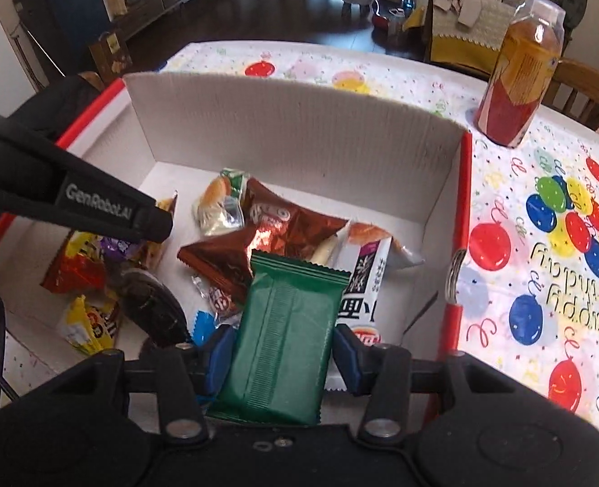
- the spot at (472, 11) to the counter at (540, 262) dist: 65.1 inches
- line length the spot at (139, 319) to the flat green packet at (287, 330): 3.9 inches
- est. distance the spot at (23, 198) to the spot at (231, 392): 4.1 inches
- closer to viewer the flat green packet at (287, 330) vs the counter at (540, 262): the flat green packet
- the spot at (23, 198) camera depth: 2.3 inches
- the spot at (139, 319) camera range: 7.3 inches
- camera-to-spot at (41, 300) distance: 8.3 inches
